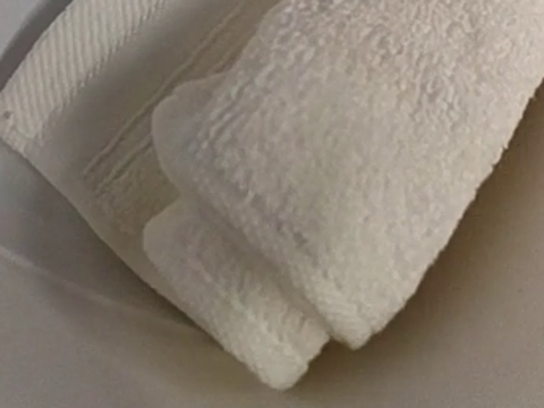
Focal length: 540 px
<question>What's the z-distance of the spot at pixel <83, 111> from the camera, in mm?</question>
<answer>111</answer>
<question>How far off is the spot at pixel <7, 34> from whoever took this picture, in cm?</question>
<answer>11.7</answer>
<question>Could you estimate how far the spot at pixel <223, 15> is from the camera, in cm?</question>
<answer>11.5</answer>
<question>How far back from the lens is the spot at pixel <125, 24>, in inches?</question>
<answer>4.4</answer>
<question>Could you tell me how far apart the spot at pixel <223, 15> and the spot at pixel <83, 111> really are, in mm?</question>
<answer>38</answer>
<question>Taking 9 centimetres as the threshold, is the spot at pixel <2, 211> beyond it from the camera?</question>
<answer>Yep</answer>
